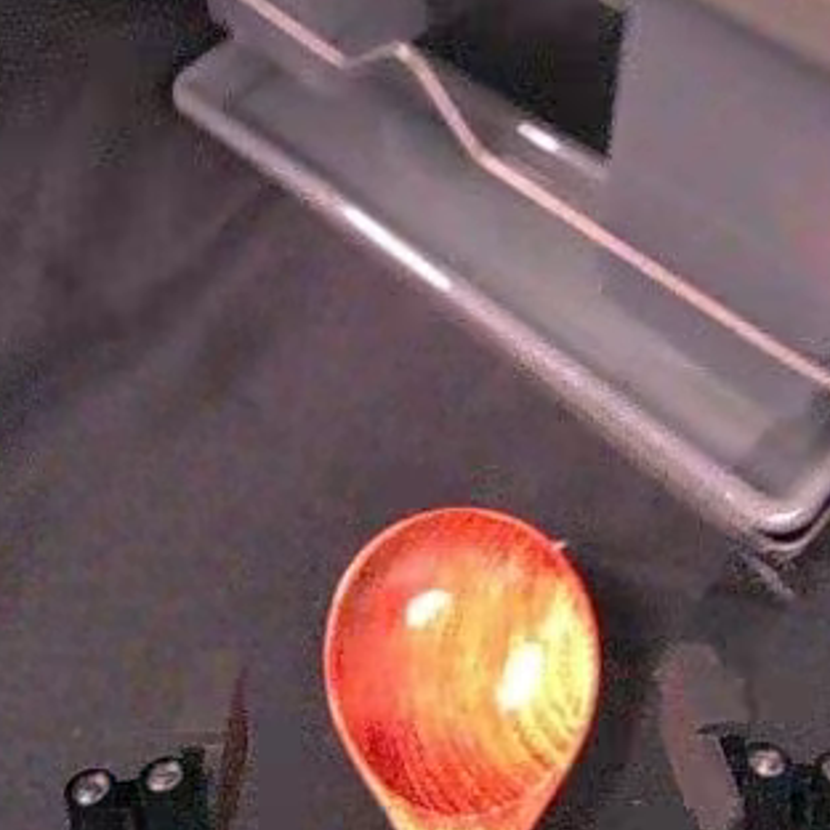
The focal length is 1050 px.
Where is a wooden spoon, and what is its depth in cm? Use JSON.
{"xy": [458, 626], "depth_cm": 24.1}
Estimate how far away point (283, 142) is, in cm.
33.8
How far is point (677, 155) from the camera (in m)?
0.201
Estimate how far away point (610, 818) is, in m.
0.233
